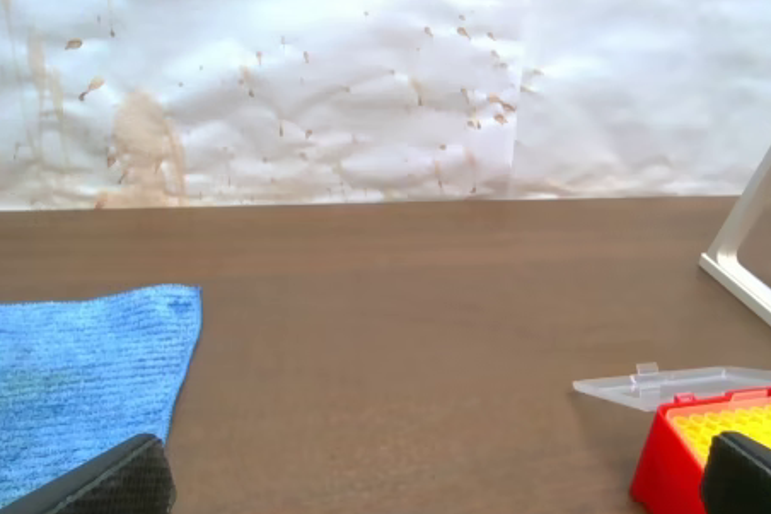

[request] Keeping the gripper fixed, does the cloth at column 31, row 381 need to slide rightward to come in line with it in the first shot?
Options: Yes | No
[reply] Yes
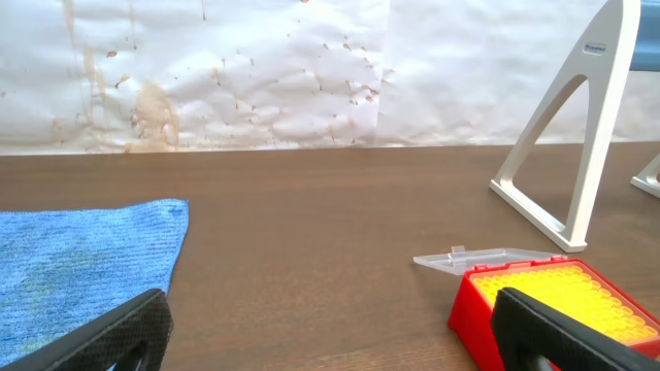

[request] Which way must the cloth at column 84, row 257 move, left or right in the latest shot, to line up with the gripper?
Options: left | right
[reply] right
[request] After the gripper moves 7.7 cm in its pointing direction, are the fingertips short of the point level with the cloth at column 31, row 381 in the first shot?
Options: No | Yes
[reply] Yes
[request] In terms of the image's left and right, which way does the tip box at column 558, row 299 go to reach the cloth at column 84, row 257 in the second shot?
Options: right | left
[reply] left
